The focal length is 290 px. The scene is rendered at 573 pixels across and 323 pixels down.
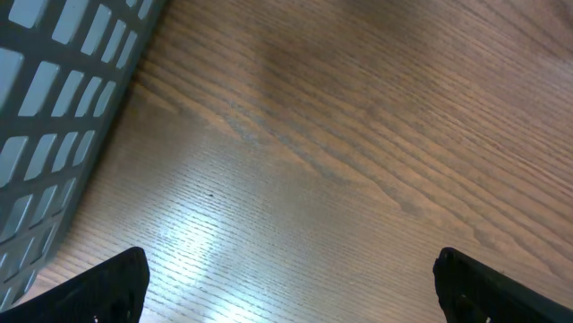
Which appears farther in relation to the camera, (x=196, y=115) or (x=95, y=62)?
(x=196, y=115)

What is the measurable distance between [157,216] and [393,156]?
221mm

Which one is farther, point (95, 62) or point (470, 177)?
point (470, 177)

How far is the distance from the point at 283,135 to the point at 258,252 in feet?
0.361

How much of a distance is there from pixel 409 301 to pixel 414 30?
258 mm

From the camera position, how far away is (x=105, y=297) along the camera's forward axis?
0.075 metres

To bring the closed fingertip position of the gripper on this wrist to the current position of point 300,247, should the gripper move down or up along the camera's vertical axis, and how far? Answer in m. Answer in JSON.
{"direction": "down", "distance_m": 0.045}

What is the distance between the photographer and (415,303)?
286 millimetres

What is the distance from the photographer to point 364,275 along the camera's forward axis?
0.915 feet

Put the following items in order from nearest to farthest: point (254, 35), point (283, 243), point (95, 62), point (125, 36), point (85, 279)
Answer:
point (85, 279) < point (95, 62) < point (125, 36) < point (254, 35) < point (283, 243)

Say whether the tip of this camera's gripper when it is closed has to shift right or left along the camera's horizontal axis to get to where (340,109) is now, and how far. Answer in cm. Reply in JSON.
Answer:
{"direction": "right", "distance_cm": 4.7}

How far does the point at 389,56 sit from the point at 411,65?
0.89 inches

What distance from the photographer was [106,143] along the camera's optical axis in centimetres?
24.8

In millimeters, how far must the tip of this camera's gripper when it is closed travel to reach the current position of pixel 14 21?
127

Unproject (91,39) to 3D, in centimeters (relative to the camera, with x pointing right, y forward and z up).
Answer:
(-10.1, 14.7, 6.3)

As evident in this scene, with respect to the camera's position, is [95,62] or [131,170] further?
[131,170]

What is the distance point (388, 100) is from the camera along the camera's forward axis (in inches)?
10.40

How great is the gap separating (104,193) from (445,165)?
1.022 ft

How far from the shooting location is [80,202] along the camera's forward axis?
25.1cm

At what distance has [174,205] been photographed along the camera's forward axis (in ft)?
0.846

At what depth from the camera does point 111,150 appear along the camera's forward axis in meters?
0.249

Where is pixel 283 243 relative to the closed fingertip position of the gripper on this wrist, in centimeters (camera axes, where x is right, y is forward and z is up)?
(-0.4, 17.4, -4.1)

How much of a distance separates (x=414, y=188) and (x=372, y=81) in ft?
0.354

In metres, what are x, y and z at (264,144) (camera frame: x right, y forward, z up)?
(-0.022, 0.259, 0.016)

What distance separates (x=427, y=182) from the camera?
275 millimetres

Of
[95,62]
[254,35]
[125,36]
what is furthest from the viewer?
[254,35]

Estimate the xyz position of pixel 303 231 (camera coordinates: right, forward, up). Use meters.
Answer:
(0.013, 0.270, -0.063)
